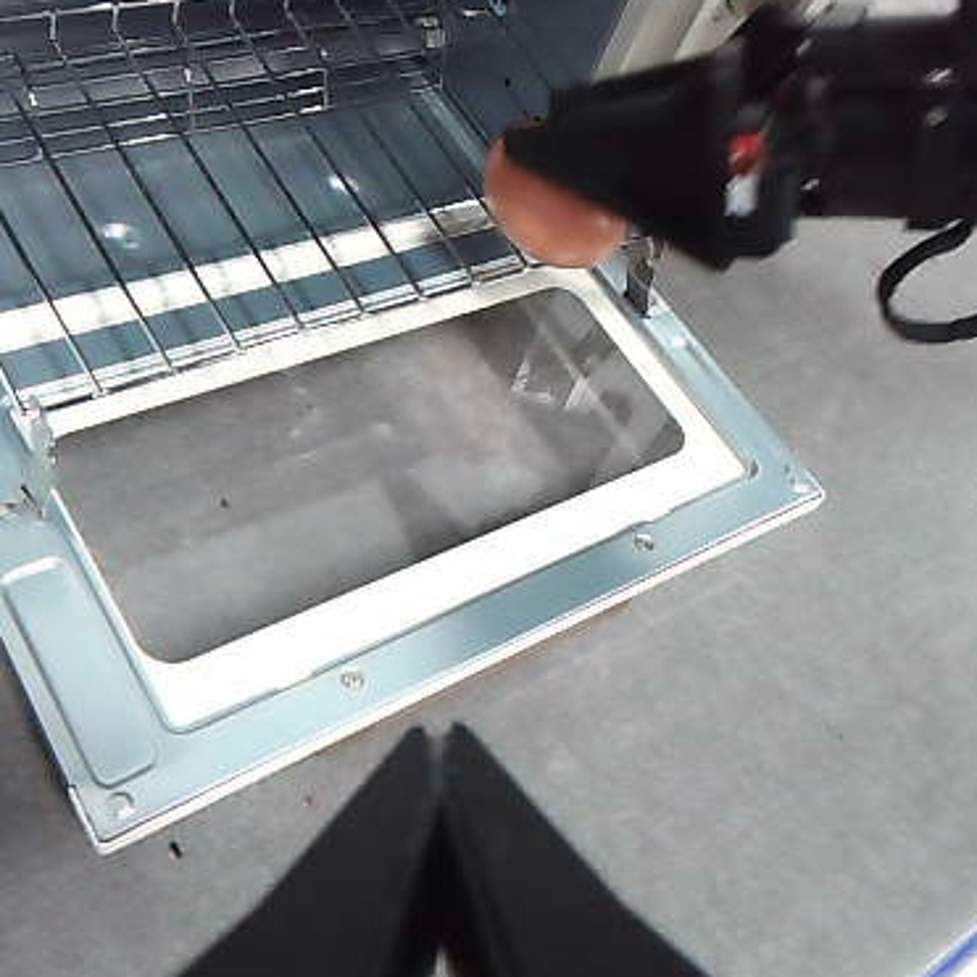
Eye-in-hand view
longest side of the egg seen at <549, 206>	1.9 inches
